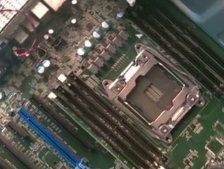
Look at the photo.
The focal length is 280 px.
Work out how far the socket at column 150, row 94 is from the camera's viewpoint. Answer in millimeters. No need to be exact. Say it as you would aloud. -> three hundred twenty-two millimetres
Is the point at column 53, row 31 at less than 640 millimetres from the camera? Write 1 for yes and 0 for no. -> 1
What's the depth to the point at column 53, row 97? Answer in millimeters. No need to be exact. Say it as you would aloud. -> three hundred two millimetres
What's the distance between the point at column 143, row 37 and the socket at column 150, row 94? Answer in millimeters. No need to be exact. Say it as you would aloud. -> sixty-six millimetres
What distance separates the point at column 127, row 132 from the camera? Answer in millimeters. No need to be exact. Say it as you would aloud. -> three hundred twenty-one millimetres
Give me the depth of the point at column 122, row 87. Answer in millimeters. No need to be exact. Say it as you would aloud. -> three hundred seventeen millimetres
